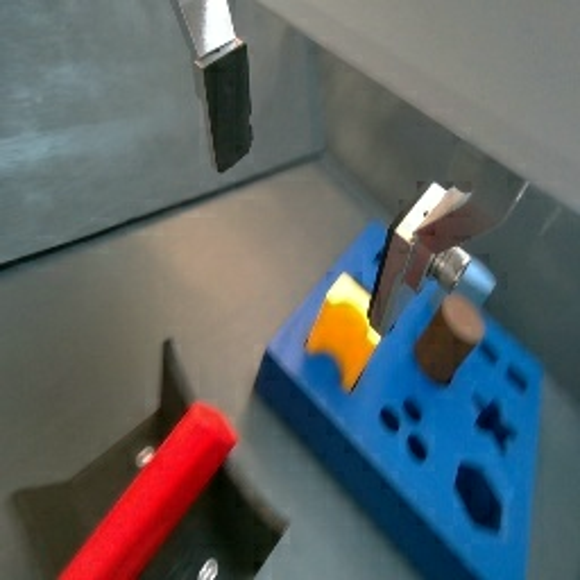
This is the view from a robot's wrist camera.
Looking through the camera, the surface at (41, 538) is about 19.9cm away.
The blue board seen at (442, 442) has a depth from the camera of 29.6cm.
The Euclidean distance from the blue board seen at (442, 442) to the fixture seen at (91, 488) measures 27.2cm.
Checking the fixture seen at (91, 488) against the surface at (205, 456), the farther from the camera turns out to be the fixture seen at (91, 488).
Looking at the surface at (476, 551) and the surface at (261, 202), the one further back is the surface at (261, 202).
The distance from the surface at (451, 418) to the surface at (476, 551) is 8.4cm.
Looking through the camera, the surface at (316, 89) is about 59.5cm away.
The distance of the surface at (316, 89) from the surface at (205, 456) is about 52.6cm.
